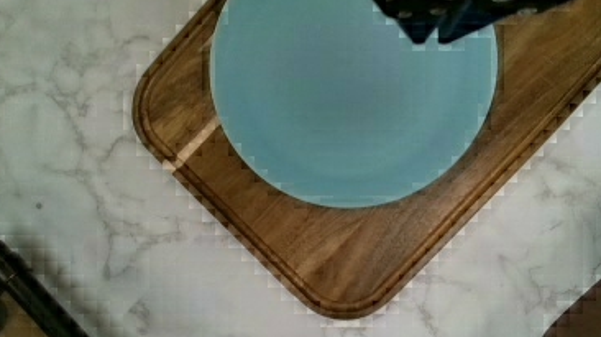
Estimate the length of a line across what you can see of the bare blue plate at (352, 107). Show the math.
Physical size ≈ 24.6 cm
Opposite edges: (213, 46), (470, 141)
Size in pixels = √((470 − 213)² + (141 − 46)²) = 274 px
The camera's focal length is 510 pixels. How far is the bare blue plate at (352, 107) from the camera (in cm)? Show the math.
Distance = focal length × physical size / size in pixels = 510 × 24.6 / 274 = 45.8 cm
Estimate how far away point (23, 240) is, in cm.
51.0
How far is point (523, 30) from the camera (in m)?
0.45
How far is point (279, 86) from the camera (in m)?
0.47
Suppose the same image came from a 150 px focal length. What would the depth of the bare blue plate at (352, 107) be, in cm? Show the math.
Distance = focal length × physical size / size in pixels = 150 × 24.6 / 274 = 13.5 cm
